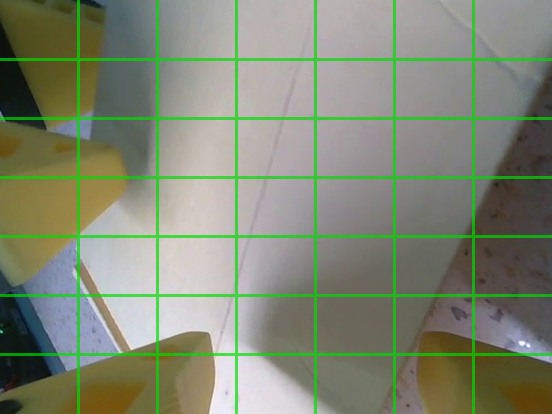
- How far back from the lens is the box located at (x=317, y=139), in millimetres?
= 89
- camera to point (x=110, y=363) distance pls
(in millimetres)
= 79
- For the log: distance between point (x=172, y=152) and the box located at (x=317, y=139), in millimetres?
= 51
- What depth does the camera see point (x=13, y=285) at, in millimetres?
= 118
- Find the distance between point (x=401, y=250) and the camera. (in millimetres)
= 80
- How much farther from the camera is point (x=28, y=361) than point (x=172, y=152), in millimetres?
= 304
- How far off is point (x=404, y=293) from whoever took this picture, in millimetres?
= 81
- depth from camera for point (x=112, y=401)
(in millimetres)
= 76
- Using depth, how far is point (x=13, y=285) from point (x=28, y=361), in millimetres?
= 370
